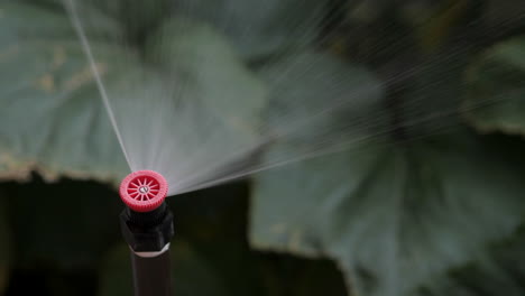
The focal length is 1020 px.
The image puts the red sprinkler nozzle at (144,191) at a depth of 19.2 in.
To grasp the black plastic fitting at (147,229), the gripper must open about 1.0 in.
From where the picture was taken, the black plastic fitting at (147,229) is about 19.3 in away.
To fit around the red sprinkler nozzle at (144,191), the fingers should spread 0.9 in.
